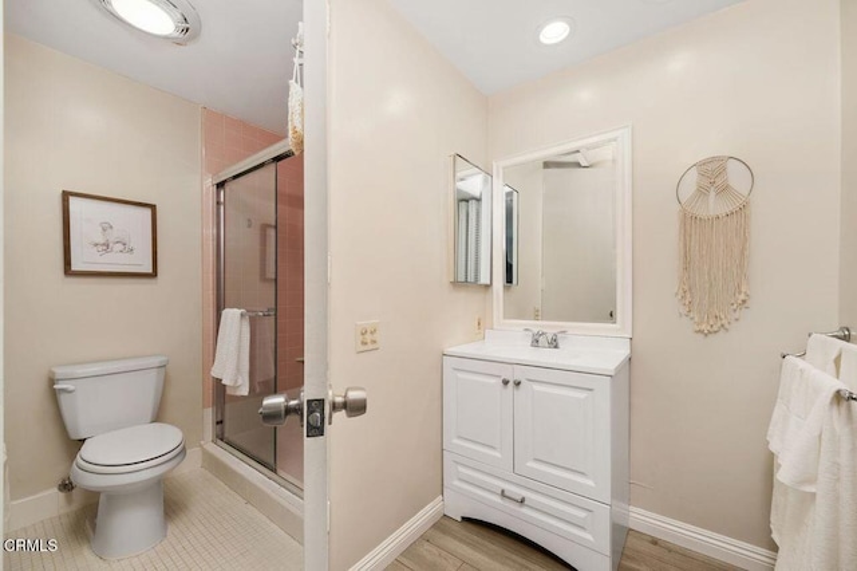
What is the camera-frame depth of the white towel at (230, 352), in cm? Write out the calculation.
Edge pixels: (231, 308), (230, 395)
True size across the line of sight ≈ 38.5 cm
Apparent size = √((231 - 230)² + (395 - 308)²) = 87 px
Focal length ≈ 340 px
Distance from the camera = focal length · true size / apparent size = 340 · 38.5 / 87 = 150.5 cm
